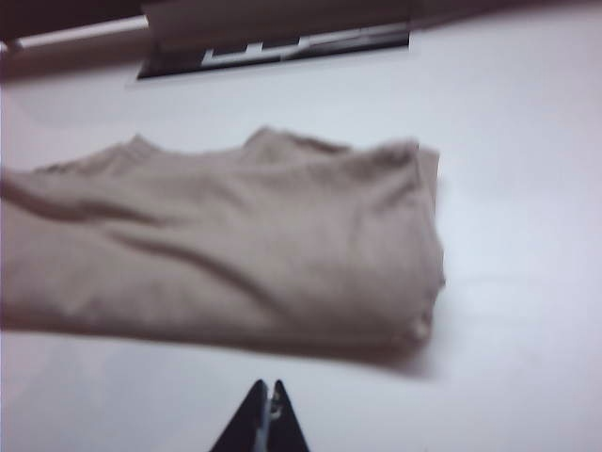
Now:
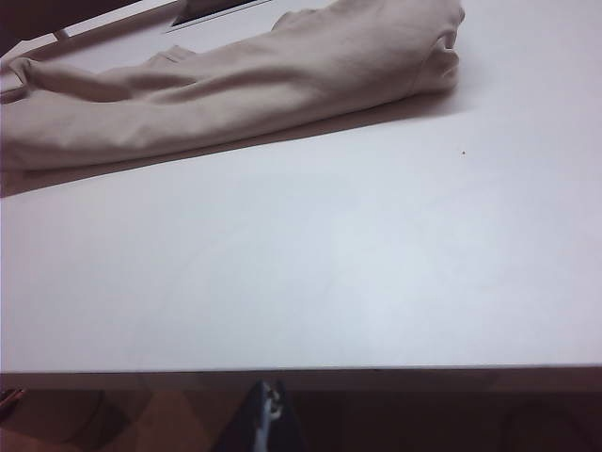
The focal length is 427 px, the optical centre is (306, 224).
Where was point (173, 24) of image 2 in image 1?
[139, 74]
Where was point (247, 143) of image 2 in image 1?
[206, 344]
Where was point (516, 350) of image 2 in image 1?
out of view
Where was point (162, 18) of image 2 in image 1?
[127, 58]
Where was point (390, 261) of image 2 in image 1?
out of view
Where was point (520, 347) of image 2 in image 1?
out of view
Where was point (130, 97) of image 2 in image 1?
[83, 220]
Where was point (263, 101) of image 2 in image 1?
[224, 308]
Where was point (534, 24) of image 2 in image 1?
[524, 247]
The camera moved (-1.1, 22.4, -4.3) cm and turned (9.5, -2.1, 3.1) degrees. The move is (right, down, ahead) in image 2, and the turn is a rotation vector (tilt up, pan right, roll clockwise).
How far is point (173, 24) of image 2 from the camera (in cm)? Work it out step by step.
In image 1: (139, 74)
Lens distortion: small
Corrected for the turn = (139, 74) rotated by (-9.5, 2.1, -3.1) degrees = (158, 159)
Disparity in y = 159 - 24 = 135 px
Pixels from centre = 159 - 224 = -65 px
Depth = (focal length * move down - pixels from centre * move ahead) / disparity = (427 * 22.4 - (-65) * (-4.3)) / 135 = (9564.8 - 279.5) / 135 = 9285.3 / 135 = 68.8 cm
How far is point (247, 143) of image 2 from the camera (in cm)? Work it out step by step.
In image 1: (206, 344)
Lens distortion: small
Corrected for the turn = (206, 344) rotated by (-9.5, 2.1, -3.1) degrees = (225, 429)
Disparity in y = 429 - 143 = 286 px
Pixels from centre = 429 - 224 = 205 px
Depth = (focal length * move down - pixels from centre * move ahead) / disparity = (427 * 22.4 - 205 * (-4.3)) / 286 = (9564.8 - (-881.5)) / 286 = 10446.3 / 286 = 36.5 cm
